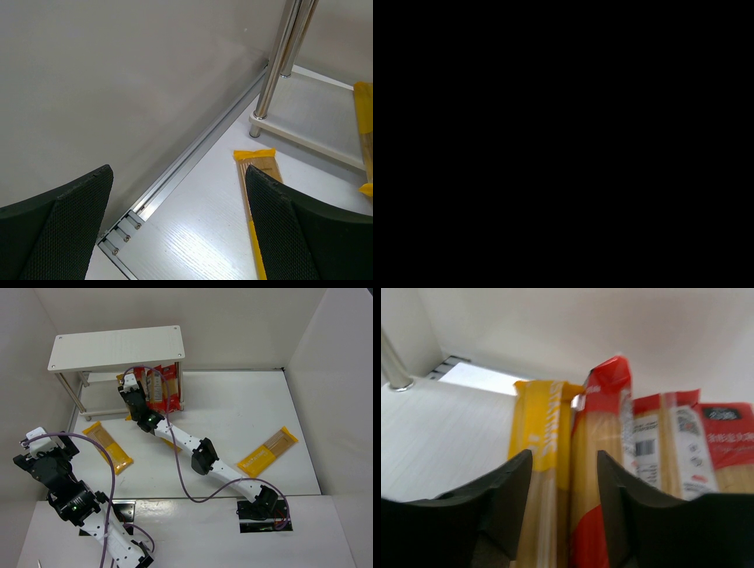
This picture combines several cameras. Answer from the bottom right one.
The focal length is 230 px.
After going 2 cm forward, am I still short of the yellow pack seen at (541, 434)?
Yes

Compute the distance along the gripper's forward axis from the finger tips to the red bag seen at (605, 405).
9.1 cm

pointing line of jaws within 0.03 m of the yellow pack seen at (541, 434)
No

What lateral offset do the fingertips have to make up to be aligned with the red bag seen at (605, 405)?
4.0 cm to the right

